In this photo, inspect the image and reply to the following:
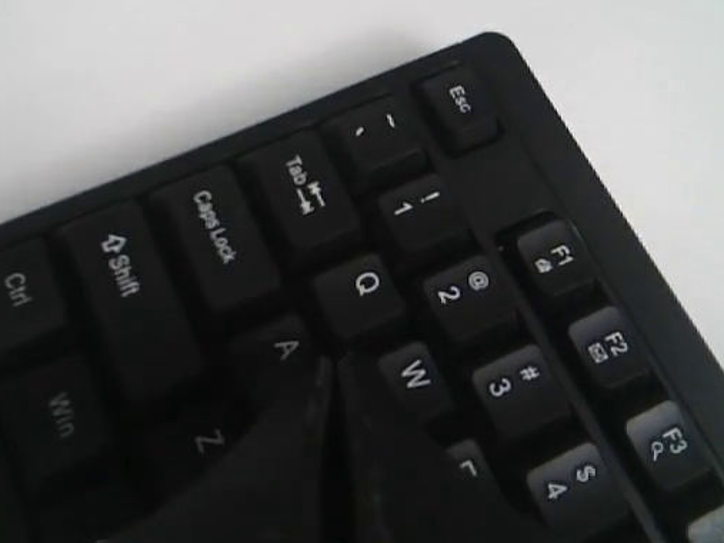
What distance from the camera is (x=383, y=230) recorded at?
0.449 ft

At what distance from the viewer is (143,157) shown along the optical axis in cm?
15.5

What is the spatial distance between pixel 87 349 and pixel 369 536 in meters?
0.080

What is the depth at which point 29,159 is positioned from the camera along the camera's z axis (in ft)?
0.497

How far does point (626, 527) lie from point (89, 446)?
9.3 centimetres

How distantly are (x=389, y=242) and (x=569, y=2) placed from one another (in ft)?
0.299

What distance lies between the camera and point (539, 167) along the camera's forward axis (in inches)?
5.79

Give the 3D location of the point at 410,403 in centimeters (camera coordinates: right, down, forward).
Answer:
(0.9, 2.3, 12.7)

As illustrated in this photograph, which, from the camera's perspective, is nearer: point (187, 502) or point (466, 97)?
point (187, 502)

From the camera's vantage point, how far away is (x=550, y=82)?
0.175 metres

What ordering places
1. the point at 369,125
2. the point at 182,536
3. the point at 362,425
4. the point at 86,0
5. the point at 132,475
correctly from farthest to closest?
1. the point at 86,0
2. the point at 369,125
3. the point at 132,475
4. the point at 362,425
5. the point at 182,536

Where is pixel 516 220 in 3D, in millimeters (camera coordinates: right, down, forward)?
(31, -10, 143)

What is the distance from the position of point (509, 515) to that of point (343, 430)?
0.031 meters

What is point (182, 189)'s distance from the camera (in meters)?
0.136

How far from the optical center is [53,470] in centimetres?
11.9

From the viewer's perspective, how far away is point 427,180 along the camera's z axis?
140mm

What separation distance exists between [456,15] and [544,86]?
28mm

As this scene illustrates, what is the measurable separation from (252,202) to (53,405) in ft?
0.169

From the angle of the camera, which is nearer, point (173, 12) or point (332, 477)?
point (332, 477)

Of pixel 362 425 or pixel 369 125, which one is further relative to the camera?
pixel 369 125

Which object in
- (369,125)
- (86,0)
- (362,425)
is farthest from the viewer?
(86,0)

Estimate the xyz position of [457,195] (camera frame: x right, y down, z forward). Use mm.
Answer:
(19, -15, 143)

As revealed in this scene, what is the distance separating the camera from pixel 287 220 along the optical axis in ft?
0.443
